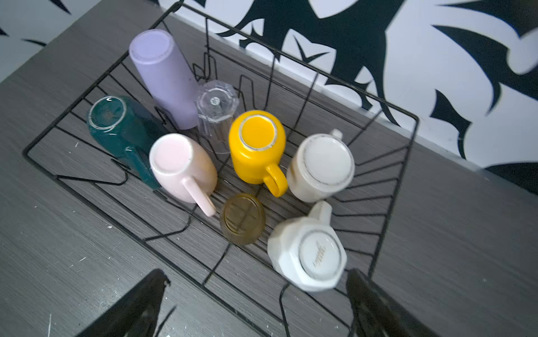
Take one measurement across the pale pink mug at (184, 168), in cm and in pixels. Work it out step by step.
Physical size ≈ 10.9 cm
Endpoints: (151, 146), (214, 189)
Size in pixels = √((214 - 151)² + (189 - 146)²) = 76 px
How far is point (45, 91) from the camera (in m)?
0.408
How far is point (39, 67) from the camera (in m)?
0.427
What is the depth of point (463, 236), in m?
0.345
